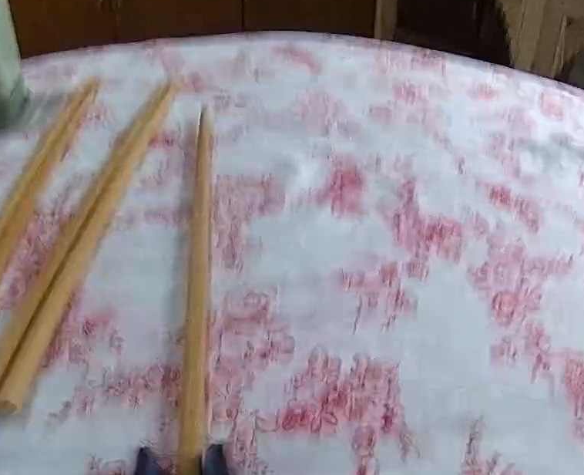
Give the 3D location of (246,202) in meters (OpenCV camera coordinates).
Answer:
(-0.019, -0.016, 0.210)

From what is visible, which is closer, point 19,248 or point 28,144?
point 19,248

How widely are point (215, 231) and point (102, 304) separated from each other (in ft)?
0.185

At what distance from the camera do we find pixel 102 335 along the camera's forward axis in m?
0.146

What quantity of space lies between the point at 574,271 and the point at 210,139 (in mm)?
199

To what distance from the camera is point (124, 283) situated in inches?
6.51

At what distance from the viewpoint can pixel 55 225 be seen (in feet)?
0.618

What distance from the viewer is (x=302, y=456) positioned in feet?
0.402

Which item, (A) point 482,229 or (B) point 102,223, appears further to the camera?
(A) point 482,229

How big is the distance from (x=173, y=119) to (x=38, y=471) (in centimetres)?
21.5

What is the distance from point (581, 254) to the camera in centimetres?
21.9

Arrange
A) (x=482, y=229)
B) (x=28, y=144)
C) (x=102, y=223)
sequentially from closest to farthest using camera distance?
1. (x=102, y=223)
2. (x=482, y=229)
3. (x=28, y=144)

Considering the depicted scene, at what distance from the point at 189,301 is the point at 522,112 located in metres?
0.343

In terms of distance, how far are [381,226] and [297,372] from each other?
8.7cm

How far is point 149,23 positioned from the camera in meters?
1.289

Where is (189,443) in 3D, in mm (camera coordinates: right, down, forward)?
(-27, 55, 118)

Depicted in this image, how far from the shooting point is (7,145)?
0.246 m

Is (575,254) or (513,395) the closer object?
(513,395)

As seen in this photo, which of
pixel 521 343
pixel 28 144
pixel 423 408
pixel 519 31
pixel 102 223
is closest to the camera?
pixel 423 408

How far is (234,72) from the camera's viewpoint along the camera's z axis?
34.1 cm

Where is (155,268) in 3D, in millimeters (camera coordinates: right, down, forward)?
(-51, 11, 173)

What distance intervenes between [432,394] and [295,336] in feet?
0.163

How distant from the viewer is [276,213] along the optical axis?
0.205 meters
